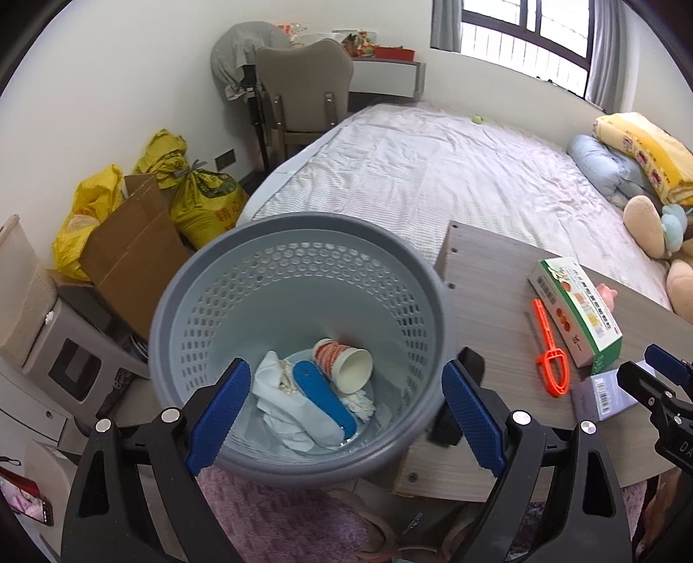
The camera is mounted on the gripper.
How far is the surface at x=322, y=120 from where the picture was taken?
105.6 cm
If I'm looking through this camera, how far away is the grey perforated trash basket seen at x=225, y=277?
27.9 cm
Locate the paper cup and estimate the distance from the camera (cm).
x=344, y=364, 37.1 cm
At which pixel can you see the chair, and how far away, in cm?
x=302, y=95, 96.2 cm
